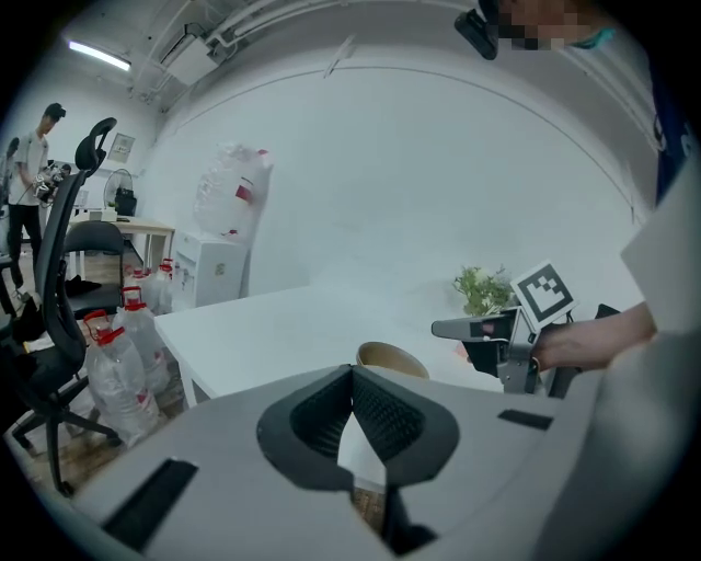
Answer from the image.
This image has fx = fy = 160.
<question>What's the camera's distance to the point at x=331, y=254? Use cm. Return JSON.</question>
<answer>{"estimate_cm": 73.5}</answer>
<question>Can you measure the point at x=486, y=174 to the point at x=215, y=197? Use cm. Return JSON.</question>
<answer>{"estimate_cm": 123.7}</answer>
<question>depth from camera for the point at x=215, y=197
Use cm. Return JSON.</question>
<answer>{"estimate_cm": 60.1}</answer>
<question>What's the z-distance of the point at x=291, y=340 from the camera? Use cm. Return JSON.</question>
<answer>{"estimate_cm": 31.6}</answer>
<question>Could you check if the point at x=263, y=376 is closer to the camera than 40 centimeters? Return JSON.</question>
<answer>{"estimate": true}</answer>
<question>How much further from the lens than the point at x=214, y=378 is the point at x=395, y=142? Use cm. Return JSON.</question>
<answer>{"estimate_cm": 45.7}</answer>
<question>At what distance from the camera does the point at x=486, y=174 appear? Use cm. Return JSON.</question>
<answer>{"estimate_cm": 52.5}</answer>
